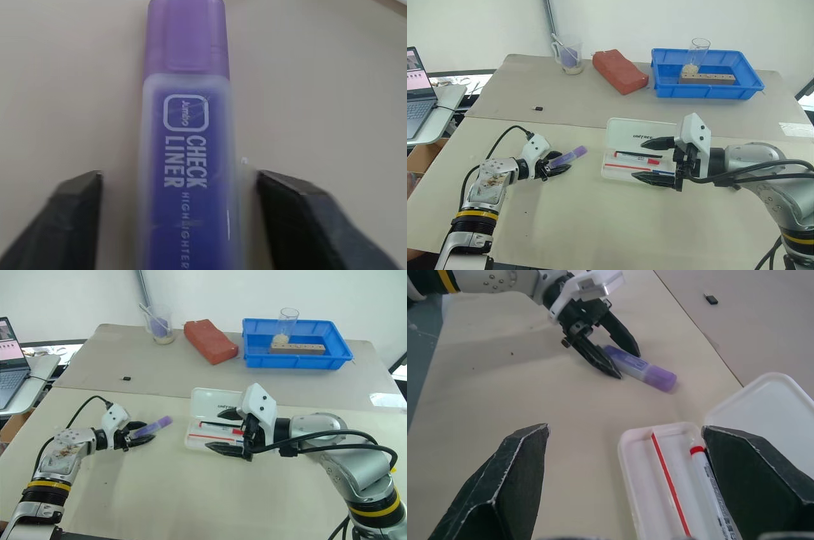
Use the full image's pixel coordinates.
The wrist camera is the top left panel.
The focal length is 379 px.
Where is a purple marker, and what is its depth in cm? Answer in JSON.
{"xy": [191, 221], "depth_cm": 8.8}
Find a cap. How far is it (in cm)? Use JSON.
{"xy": [189, 27], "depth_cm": 11.7}
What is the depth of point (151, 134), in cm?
10.1
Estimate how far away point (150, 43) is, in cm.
11.8
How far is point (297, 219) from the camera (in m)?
0.082
